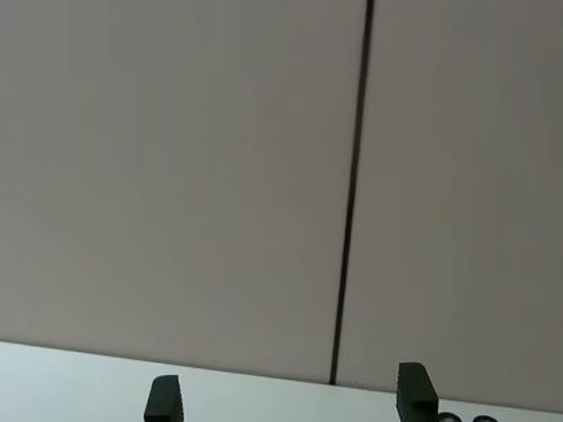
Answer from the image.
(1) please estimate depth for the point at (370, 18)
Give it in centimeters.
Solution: roughly 26.1 cm
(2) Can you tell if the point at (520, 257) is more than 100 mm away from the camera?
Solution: yes
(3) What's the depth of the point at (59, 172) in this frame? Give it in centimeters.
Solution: roughly 32.7 cm
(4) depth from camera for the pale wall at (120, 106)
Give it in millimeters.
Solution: roughly 302 mm
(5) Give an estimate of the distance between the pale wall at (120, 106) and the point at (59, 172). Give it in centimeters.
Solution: roughly 6.3 cm
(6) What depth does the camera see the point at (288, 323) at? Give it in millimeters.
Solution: roughly 344 mm
